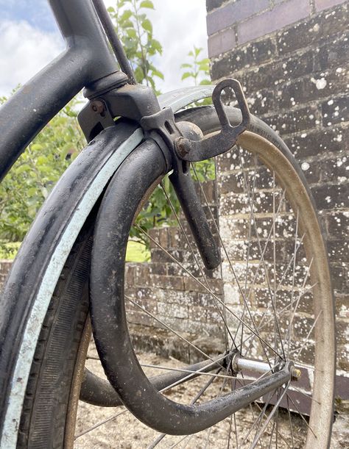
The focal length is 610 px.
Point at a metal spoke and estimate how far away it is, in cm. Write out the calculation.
Pixel: (265, 267)
Opposite edges: (243, 167), (284, 358)
Apparent span = sqrt((284 - 243)^2 + (358 - 167)^2) = 195 px
Actual span: about 24.7 cm
Distance = focal length * actual span / apparent span = 610 * 24.7 / 195 = 77.3 cm
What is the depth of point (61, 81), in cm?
51.5
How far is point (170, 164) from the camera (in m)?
0.548
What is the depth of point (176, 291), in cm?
119.7
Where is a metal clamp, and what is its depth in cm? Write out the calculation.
Pixel: (226, 130)
Opposite edges: (193, 162), (243, 92)
Apparent span = sqrt((243 - 193)^2 + (162 - 92)^2) = 86 px
Actual span: about 7.8 cm
Distance = focal length * actual span / apparent span = 610 * 7.8 / 86 = 55.3 cm
